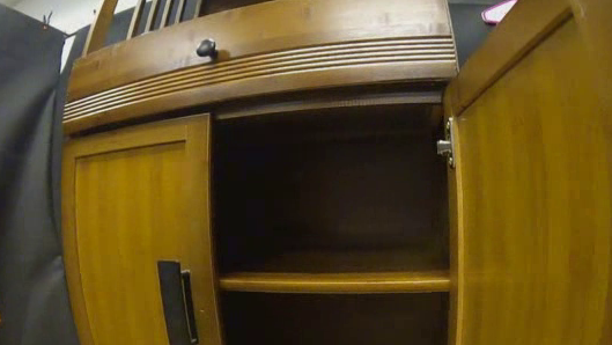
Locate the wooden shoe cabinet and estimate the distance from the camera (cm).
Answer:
[258,52], 40.2 cm

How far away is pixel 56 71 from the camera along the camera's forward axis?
114.1 cm

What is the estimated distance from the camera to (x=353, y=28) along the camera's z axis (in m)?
0.377

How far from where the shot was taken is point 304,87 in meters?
0.382

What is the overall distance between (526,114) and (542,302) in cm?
11.6

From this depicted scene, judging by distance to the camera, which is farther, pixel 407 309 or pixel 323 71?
pixel 407 309

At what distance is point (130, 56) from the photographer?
0.462 m

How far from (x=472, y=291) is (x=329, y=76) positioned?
275 millimetres

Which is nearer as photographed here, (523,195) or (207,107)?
(523,195)

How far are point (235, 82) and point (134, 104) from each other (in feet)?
0.492

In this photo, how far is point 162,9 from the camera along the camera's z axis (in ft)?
2.404

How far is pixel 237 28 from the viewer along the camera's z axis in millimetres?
416

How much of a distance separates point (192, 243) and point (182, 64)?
0.814ft

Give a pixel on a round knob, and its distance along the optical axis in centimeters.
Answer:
[205,48], 40.2 centimeters

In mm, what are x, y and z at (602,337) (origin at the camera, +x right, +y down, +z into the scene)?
(111, 67, 92)

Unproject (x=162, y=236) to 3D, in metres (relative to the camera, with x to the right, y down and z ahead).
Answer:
(-0.166, 0.079, 0.396)

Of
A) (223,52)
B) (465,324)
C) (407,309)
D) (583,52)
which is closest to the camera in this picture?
(583,52)

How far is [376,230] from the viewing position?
67.5cm

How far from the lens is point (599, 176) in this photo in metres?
0.109

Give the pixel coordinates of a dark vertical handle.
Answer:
(174, 313)
